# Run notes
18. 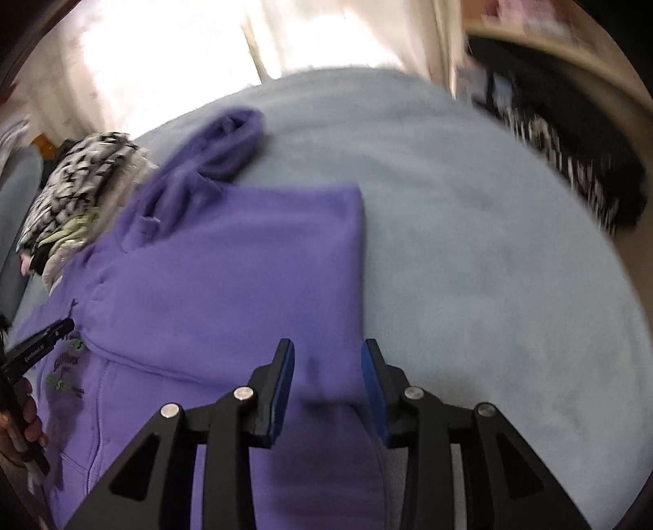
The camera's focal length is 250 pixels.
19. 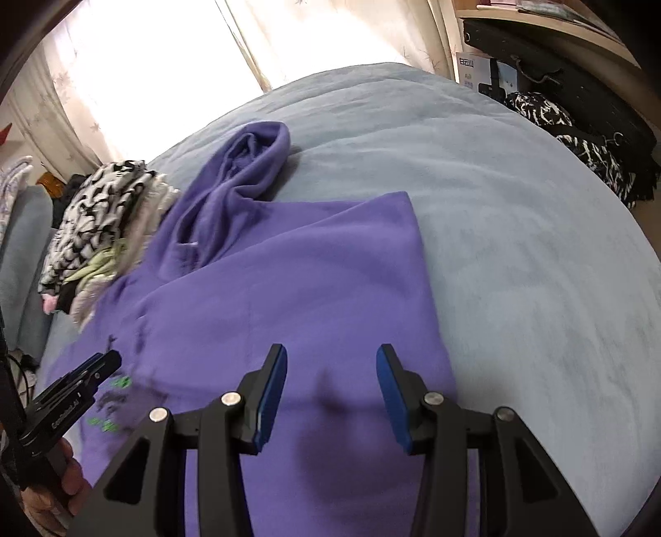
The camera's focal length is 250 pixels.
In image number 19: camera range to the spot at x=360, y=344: 6.8 inches
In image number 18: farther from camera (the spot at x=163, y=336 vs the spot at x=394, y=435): the spot at x=163, y=336
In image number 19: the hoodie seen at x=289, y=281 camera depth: 9.0 inches
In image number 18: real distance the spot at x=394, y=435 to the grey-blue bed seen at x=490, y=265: 6.8 inches
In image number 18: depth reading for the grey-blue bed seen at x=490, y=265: 7.0 inches
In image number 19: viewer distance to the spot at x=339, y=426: 5.7 inches
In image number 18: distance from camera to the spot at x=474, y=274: 7.0 inches
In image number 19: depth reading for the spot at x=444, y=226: 8.7 inches
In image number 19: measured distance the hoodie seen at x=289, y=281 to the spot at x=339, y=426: 5.2 inches
